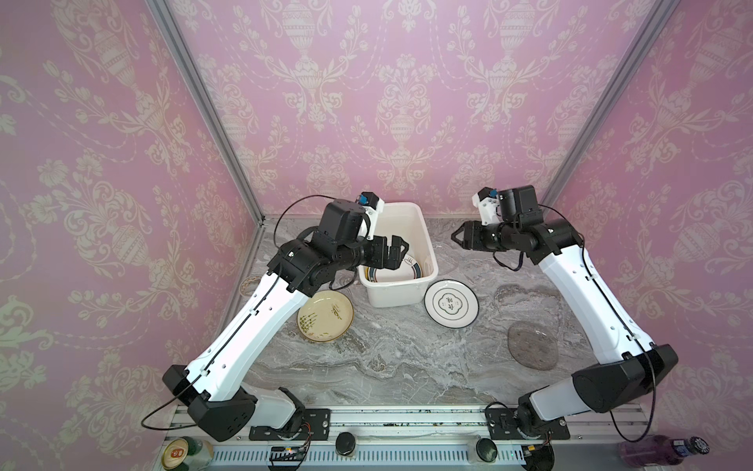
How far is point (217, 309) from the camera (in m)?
0.978
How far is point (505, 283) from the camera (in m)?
1.028
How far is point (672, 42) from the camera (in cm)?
70.0
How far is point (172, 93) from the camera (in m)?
0.769
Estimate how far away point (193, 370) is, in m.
0.396
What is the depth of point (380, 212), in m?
0.591
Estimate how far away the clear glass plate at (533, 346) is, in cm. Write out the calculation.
Edge pixels: (508, 346), (558, 346)
True size ≈ 15.0 cm
Size in the image = 558 - 508 = 50 px
Focal length ≈ 290 px
Distance from the camera = focal length * true size / size in the image = 290 * 15.0 / 50 = 87.0 cm
